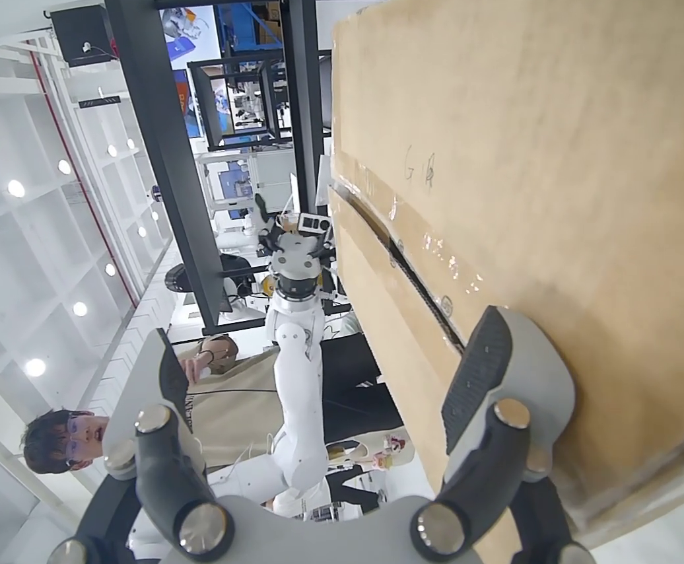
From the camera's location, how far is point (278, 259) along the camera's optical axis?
0.470 meters

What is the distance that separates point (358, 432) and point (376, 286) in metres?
0.823

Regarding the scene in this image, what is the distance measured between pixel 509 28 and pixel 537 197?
0.150 ft

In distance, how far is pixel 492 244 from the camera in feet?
0.339

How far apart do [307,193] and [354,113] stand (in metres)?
0.770

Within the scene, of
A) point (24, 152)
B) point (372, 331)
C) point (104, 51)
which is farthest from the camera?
point (24, 152)

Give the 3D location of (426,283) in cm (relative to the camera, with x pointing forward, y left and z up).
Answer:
(14.9, -3.8, -0.1)

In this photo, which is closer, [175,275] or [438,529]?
[438,529]

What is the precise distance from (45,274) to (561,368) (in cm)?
550.8

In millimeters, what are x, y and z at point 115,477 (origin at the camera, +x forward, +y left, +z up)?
(70, 53, -46)

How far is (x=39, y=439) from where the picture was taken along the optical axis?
3.053 feet

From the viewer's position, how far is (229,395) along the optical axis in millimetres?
952

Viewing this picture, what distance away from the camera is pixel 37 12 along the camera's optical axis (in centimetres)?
245.1

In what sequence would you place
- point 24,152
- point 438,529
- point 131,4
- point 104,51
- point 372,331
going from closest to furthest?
point 438,529
point 372,331
point 131,4
point 104,51
point 24,152

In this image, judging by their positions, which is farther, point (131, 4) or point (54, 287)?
point (54, 287)

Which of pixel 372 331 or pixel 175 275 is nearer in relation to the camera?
pixel 372 331

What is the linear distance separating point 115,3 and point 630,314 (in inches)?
30.59

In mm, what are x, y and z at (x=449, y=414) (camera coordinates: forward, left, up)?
(88, -30, -37)

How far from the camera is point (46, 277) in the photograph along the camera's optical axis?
3.953m

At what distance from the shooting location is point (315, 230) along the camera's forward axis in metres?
0.466

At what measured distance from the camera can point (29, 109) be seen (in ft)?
12.687

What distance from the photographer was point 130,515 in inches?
2.68

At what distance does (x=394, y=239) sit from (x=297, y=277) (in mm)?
320
